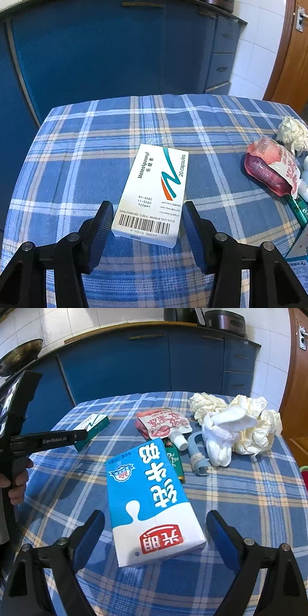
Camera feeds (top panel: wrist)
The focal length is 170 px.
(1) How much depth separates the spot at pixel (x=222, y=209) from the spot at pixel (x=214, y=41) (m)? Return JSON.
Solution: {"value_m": 0.538}
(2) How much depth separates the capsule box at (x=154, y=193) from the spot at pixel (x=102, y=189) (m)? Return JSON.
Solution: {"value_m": 0.024}
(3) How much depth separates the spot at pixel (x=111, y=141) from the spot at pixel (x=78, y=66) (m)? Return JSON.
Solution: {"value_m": 0.162}
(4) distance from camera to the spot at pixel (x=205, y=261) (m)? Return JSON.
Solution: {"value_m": 0.063}
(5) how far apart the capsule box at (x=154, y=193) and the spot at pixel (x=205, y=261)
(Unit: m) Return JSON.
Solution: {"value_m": 0.069}
